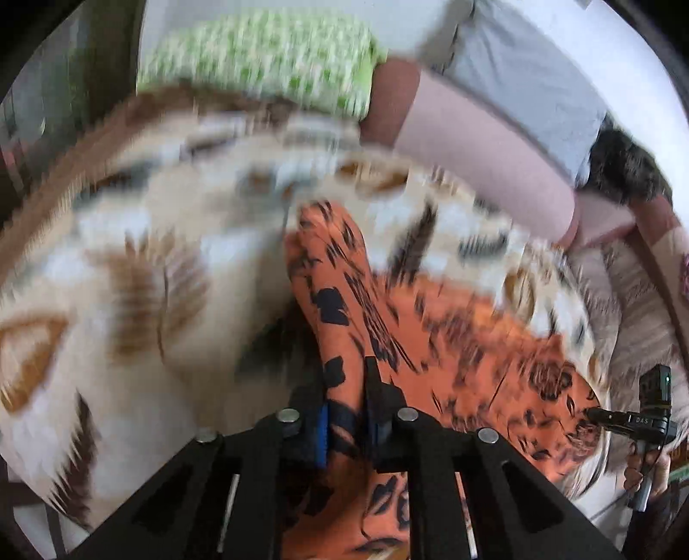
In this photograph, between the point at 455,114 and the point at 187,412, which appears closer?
the point at 187,412

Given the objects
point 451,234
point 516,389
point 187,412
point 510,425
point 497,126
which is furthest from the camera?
point 497,126

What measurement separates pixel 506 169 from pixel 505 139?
81 millimetres

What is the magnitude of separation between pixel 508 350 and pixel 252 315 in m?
0.305

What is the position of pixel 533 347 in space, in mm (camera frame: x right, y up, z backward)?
(287, -79, -317)

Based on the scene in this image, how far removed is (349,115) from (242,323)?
0.409 m

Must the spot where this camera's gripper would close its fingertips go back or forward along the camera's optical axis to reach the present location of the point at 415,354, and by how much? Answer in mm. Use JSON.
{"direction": "forward", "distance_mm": 92}

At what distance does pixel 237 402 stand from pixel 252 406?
0.46 inches

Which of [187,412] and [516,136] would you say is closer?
[187,412]

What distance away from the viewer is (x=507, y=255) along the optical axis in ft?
1.481

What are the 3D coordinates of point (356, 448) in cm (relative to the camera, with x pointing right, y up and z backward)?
(0.5, -5.3, -8.1)

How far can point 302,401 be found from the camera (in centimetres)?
8.7

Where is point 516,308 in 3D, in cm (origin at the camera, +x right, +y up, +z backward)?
(29.7, -2.2, -38.4)

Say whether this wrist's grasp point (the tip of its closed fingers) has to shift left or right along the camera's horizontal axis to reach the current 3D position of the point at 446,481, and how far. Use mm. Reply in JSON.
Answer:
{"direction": "right", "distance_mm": 26}

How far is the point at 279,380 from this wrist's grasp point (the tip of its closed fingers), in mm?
90

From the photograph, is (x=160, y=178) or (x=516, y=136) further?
(x=516, y=136)

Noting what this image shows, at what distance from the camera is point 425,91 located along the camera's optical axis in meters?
0.429

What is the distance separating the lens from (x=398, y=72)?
1.409ft

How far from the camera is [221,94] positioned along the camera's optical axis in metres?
0.321

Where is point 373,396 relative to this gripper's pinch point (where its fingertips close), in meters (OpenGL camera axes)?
(0.011, -0.002, 0.040)

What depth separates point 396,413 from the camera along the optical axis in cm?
7.9

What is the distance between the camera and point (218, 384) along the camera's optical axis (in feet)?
0.569

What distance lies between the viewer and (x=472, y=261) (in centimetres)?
39.1

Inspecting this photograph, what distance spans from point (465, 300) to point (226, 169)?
1.140 feet

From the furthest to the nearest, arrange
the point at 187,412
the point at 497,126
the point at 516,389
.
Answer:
the point at 497,126
the point at 516,389
the point at 187,412

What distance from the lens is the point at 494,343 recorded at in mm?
282

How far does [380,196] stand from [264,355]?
0.294 meters
